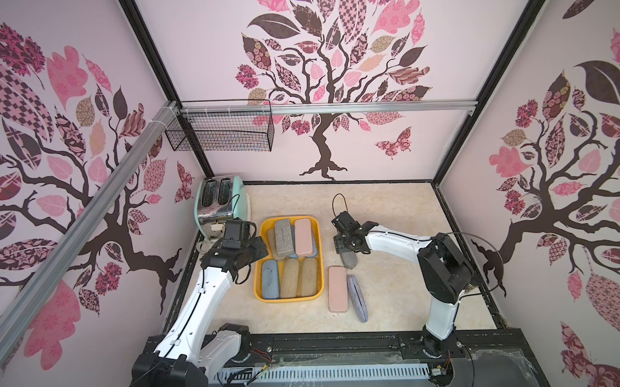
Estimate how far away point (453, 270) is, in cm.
51.2
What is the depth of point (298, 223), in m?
0.991
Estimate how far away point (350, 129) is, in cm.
106.4
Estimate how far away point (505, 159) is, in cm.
83.3
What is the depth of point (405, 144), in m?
1.141
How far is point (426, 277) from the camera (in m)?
0.518
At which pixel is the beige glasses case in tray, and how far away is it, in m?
(308, 277), 0.868 m
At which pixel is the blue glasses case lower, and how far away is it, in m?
(293, 255), 0.920 m
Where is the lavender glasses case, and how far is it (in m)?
(356, 293), 0.812 m
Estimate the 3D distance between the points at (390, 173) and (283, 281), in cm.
77.9
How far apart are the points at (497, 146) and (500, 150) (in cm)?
1.9
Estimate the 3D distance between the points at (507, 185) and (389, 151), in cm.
50.0
